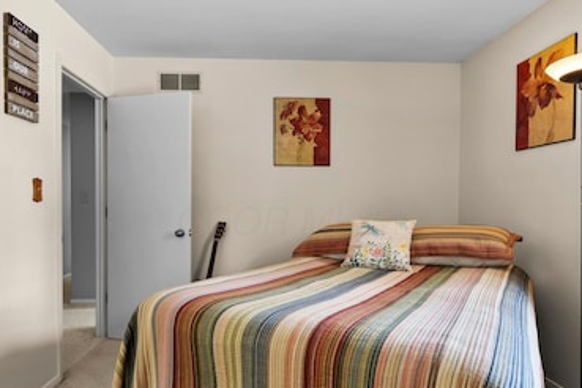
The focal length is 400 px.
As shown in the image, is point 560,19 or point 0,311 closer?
point 0,311

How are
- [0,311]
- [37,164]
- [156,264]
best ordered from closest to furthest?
[0,311], [37,164], [156,264]

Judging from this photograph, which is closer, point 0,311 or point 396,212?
point 0,311

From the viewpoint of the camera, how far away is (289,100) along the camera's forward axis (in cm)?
344

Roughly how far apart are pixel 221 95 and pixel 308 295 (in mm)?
2278

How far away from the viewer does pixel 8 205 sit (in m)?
1.91

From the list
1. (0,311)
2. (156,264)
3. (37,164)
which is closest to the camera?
(0,311)

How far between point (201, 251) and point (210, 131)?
1026 mm

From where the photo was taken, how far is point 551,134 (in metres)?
2.48

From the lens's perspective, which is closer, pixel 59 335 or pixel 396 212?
pixel 59 335

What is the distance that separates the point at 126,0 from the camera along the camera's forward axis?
2451 mm

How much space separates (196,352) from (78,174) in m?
4.01

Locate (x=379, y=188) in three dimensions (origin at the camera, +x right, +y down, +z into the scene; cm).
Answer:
(75, -3, 347)

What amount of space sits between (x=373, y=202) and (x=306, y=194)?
1.88 feet

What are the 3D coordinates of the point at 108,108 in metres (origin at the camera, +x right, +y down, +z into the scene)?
(-1.45, -0.67, 3.16)

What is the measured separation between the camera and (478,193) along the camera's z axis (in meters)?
3.23

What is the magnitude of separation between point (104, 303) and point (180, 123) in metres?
1.56

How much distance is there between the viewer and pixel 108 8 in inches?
100

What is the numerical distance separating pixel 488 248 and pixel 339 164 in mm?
1416

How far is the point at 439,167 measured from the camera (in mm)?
3513

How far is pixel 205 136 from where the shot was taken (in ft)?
11.2

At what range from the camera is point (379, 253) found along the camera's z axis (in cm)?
249

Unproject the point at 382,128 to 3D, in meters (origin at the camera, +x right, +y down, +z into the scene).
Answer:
(0.77, -0.55, 3.49)
